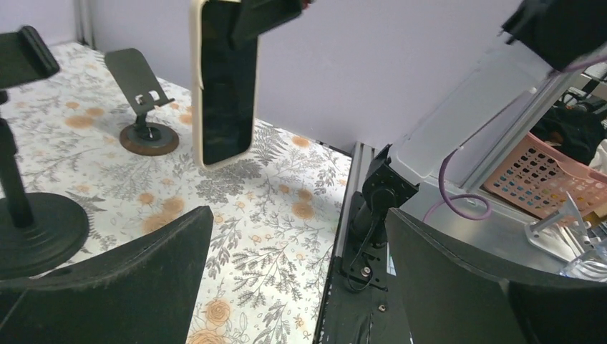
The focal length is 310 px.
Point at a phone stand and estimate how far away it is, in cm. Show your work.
Pixel: (148, 139)
Endpoints: (133, 49), (153, 156)
Span in the image = √((153 - 133)² + (156 - 49)²) = 109 px
Physical span ≈ 17.1 cm
Distance = focal length × physical span / span in the image = 310 × 17.1 / 109 = 48.6 cm
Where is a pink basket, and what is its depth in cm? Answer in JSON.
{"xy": [538, 173], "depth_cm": 71.4}
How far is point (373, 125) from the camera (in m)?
0.75
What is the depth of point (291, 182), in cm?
57.1
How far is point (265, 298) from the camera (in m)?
0.38
